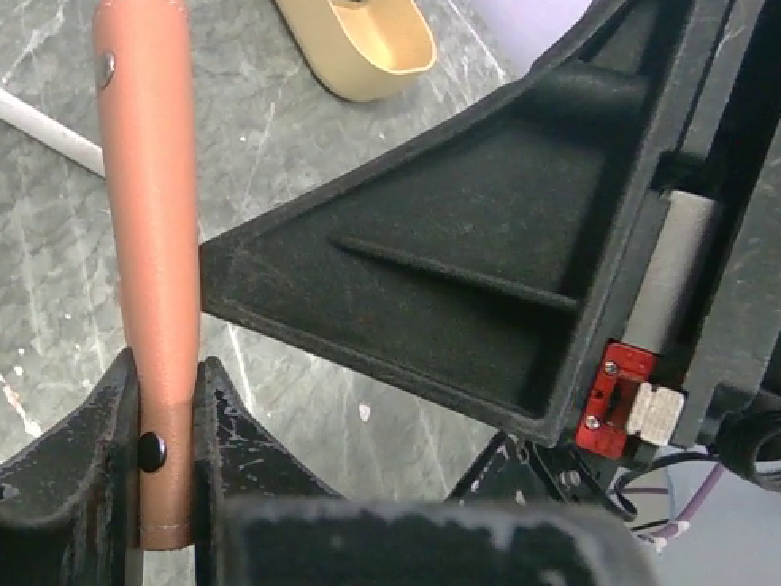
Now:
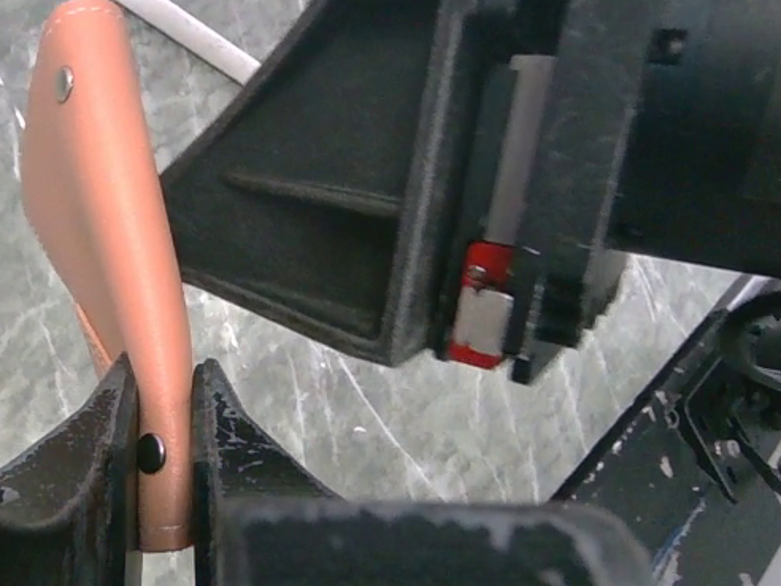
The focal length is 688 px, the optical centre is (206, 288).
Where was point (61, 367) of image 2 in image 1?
out of view
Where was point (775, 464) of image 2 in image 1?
[612, 488]
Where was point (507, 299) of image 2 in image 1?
moved
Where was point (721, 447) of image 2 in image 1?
[565, 477]
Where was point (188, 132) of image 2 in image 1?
[69, 232]
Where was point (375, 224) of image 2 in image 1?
moved
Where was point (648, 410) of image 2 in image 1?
[502, 449]
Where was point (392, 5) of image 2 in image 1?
moved
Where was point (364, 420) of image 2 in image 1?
hidden
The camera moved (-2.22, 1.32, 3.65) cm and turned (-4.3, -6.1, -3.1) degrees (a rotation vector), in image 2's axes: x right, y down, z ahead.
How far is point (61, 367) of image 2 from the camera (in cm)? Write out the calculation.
Match in image 1: out of view, so can't triangulate
Depth: about 25.2 cm
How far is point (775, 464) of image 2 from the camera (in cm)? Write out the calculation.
Match in image 1: (612, 488)
Lens distortion: too large to triangulate
Depth: about 42.9 cm
